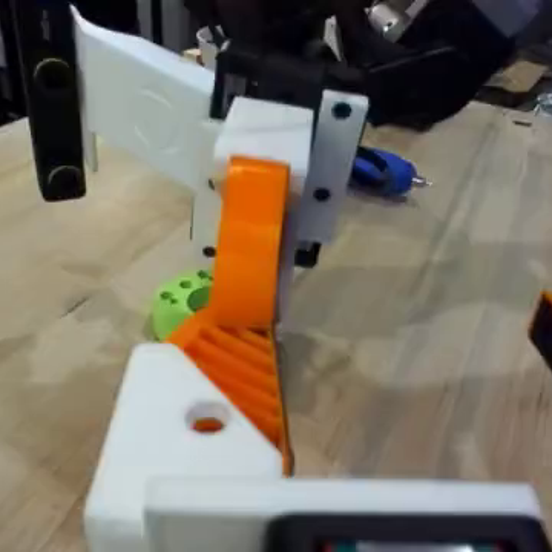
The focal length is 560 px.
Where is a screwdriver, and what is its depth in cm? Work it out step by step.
Pixel: (384, 174)
Opposite edges: (381, 195), (395, 153)
Apparent span = √((395 − 381)² + (195 − 153)²) = 44 px
Physical span ≈ 4.6 cm
Distance = focal length × physical span / apparent span = 560 × 4.6 / 44 = 58.5 cm
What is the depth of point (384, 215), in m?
0.58
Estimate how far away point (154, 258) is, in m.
0.49
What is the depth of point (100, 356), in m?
0.39
